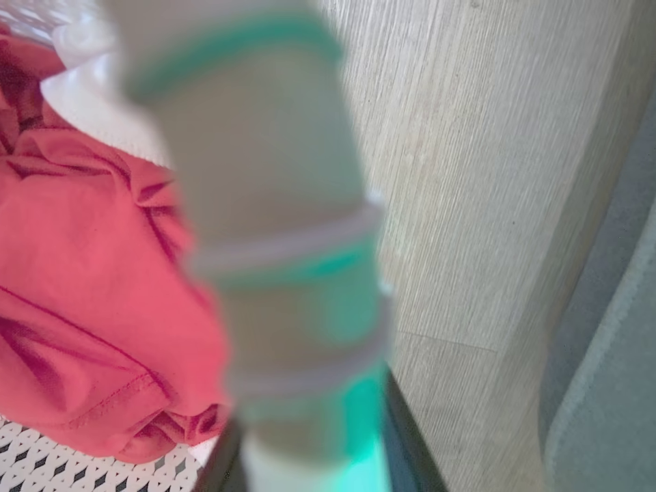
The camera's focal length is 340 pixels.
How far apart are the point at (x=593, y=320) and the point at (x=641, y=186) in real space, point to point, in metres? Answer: About 0.08 metres, straight-line.
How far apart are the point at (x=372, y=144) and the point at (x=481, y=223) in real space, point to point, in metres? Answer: About 0.12 metres, straight-line.
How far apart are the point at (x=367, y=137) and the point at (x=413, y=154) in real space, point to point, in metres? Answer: About 0.04 metres, straight-line.
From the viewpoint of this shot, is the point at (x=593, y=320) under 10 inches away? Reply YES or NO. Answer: YES
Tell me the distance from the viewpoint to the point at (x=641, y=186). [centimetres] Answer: 19 centimetres, roughly.
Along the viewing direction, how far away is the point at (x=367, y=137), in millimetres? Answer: The depth is 296 millimetres.
